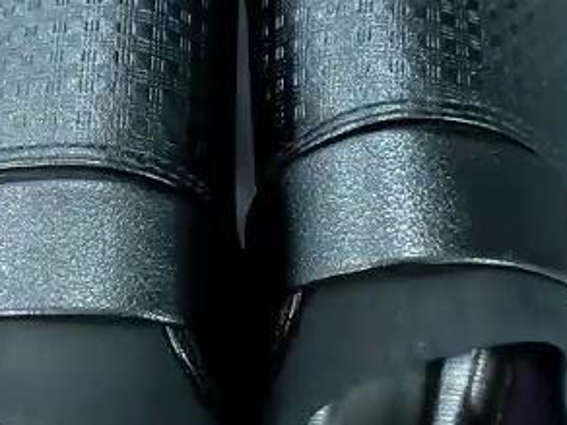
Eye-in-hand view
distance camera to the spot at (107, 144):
117 mm
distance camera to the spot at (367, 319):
111 mm
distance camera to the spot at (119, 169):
117 mm
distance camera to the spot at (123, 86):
121 mm
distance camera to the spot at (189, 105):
128 mm
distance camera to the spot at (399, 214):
113 mm
